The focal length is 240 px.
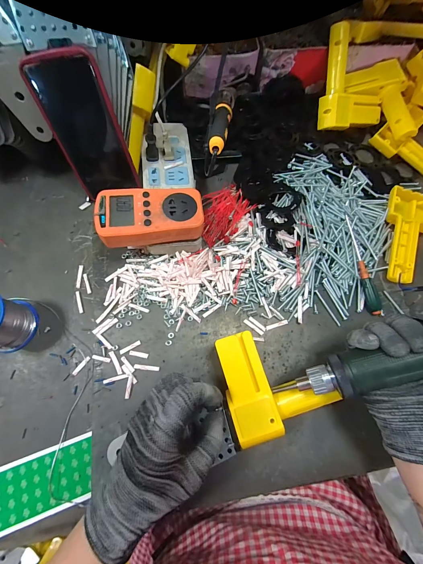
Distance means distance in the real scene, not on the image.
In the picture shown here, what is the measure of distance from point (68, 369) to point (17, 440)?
0.09 meters

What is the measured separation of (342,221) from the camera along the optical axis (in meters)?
0.37

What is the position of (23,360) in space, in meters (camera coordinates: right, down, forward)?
(-0.235, 0.098, 0.305)

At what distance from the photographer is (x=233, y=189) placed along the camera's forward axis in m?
0.39

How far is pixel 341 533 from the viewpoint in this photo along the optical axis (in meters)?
0.26

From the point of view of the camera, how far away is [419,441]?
0.21 metres

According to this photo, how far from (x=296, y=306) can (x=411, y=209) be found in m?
0.26

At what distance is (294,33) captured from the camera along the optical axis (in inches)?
18.50

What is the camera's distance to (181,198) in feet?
1.01

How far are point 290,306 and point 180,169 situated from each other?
259mm

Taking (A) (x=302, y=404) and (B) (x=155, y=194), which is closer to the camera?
(A) (x=302, y=404)

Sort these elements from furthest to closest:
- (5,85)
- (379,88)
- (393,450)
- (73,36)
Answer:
(379,88) > (5,85) > (73,36) > (393,450)

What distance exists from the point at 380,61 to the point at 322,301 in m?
0.45

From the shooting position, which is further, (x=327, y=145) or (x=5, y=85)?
(x=327, y=145)

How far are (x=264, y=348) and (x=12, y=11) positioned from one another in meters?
0.45

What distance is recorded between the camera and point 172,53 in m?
0.34

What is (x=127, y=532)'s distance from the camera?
0.650ft

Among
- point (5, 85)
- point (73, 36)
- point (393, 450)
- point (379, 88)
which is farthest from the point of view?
point (379, 88)

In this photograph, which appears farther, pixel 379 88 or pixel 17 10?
pixel 379 88

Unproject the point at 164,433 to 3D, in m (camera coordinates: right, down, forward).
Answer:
(-0.038, 0.123, 0.197)

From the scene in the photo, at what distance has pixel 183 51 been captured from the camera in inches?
13.53

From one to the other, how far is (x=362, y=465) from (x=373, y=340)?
17.2 cm

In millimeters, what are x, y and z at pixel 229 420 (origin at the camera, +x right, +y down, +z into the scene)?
(18, 142, 250)
